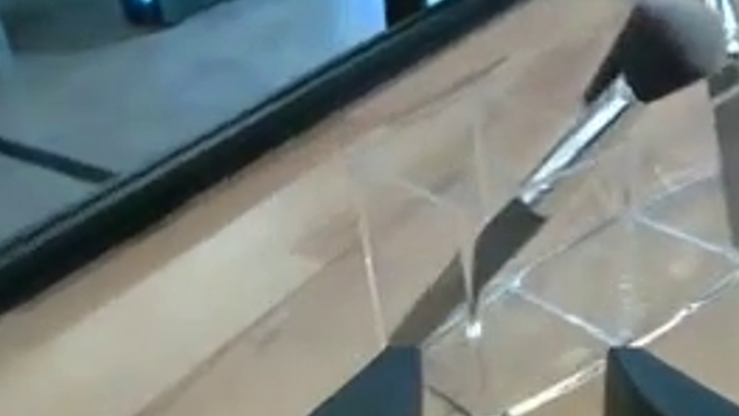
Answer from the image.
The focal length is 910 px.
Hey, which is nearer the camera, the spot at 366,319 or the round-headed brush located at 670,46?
the round-headed brush located at 670,46
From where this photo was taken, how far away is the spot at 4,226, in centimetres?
around 230.8 centimetres
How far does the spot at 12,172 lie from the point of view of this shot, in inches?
around 101.7 inches
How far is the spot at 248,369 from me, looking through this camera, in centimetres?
around 31.8 centimetres
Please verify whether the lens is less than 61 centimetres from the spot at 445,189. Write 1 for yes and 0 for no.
1
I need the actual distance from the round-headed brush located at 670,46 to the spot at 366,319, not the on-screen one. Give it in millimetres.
around 148 millimetres
